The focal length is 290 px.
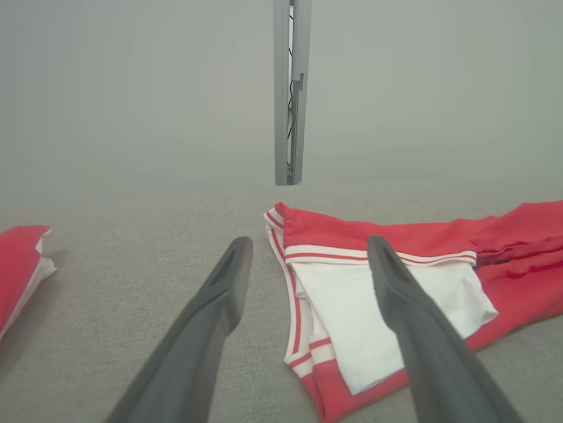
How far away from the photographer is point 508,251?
236mm

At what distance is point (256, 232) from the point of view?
31.3 cm

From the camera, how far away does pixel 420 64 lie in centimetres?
64.1

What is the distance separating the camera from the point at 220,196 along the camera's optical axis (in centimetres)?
40.2

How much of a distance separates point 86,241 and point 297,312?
235 mm

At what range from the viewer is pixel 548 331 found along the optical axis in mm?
193

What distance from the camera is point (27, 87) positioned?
0.569m

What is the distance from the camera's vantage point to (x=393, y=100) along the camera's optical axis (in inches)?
26.59

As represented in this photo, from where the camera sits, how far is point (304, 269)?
23.5 centimetres

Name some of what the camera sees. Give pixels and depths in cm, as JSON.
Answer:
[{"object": "garment", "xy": [525, 282], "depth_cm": 21.9}]

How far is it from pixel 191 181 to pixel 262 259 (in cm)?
48.4

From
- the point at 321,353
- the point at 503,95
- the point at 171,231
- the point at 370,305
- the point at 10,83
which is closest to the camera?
the point at 321,353

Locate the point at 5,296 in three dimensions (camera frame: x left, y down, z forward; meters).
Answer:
(0.179, 0.055, 0.196)

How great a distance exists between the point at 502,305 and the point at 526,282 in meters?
0.045

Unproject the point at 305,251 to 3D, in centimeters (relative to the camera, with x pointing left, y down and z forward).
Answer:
(-2.1, 3.5, 24.7)

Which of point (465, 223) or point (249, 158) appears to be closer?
point (465, 223)

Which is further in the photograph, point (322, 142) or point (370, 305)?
point (322, 142)

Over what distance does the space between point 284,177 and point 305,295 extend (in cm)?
53.5
